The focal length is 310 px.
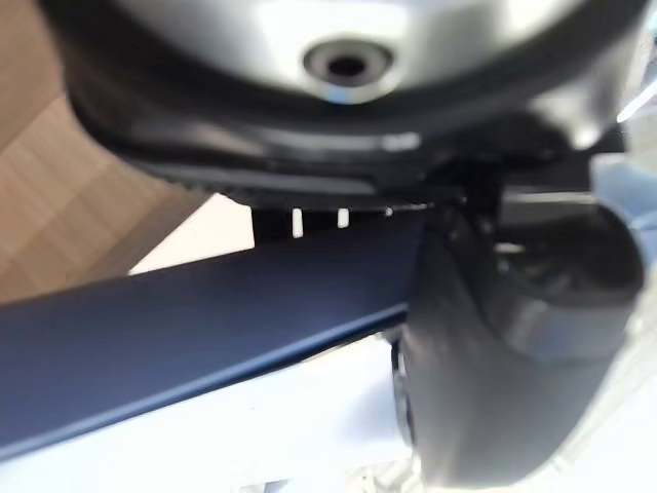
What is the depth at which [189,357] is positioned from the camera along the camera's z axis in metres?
0.07

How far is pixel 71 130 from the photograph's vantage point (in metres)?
0.47

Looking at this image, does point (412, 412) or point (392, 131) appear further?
point (412, 412)

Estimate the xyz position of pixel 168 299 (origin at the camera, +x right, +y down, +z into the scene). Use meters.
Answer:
(-0.044, 0.008, 0.077)

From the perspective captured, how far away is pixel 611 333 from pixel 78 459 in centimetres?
11.0

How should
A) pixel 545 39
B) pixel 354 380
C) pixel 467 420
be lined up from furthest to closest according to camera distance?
1. pixel 354 380
2. pixel 467 420
3. pixel 545 39

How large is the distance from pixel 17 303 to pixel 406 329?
9.9 centimetres

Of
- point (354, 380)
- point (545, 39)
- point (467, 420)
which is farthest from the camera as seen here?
point (354, 380)

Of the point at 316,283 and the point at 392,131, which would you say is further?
the point at 316,283

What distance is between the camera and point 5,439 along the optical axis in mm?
62

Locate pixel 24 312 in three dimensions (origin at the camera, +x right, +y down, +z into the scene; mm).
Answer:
(-80, 11, 76)

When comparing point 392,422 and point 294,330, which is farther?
point 392,422

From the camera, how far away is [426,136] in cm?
4.8

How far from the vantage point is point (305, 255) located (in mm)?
83

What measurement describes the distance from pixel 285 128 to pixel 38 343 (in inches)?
3.12

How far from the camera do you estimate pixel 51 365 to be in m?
0.07

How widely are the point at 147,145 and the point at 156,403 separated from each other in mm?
53

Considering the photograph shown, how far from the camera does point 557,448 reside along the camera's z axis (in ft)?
0.20

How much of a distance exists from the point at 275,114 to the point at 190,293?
0.05m

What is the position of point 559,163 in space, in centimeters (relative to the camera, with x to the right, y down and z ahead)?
(3.4, -1.6, 4.8)

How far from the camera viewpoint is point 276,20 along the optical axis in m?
0.04

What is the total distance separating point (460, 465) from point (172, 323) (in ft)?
0.24

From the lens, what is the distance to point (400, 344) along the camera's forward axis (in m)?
0.08
